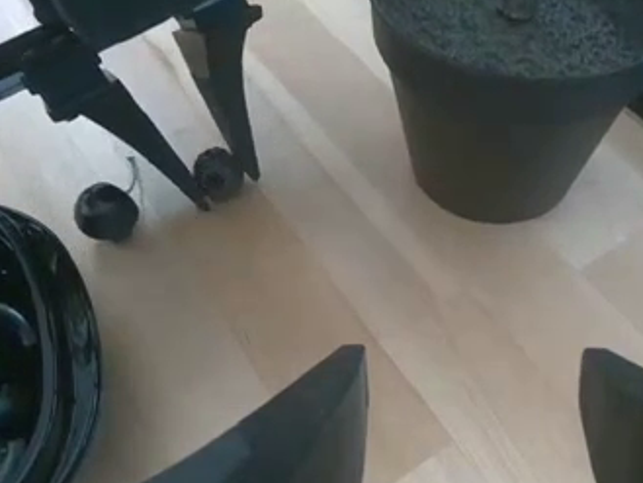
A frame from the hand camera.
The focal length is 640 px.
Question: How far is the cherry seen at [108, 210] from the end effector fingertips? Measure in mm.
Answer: Roughly 234mm.

